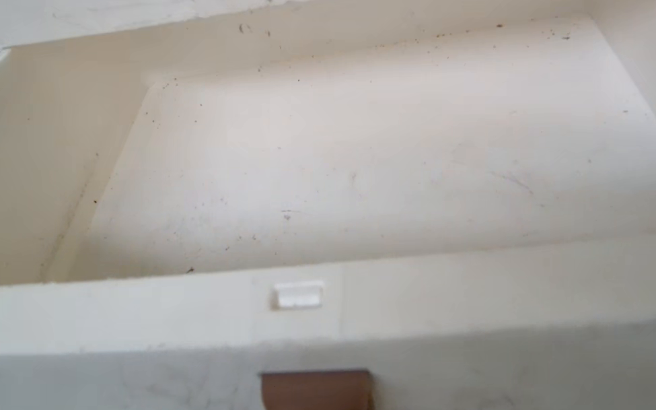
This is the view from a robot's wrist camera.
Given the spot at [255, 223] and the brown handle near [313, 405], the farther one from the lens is the spot at [255, 223].
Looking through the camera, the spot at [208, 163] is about 0.185 m away.
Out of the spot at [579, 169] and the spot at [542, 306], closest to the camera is the spot at [542, 306].
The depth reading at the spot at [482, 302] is 0.078 m.
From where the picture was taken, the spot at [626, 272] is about 0.078 m away.
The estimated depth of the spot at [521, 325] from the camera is 0.075 m.
